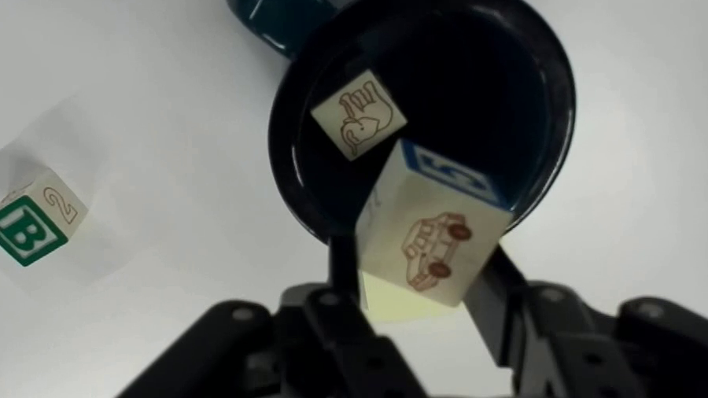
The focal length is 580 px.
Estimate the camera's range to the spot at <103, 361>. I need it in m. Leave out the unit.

0.348

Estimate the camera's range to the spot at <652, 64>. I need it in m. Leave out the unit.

0.296

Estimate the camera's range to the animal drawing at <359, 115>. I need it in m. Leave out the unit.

0.237

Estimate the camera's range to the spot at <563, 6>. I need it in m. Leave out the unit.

0.277

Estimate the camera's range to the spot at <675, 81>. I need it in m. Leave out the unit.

0.302

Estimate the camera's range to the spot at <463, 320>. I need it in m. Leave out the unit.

0.364

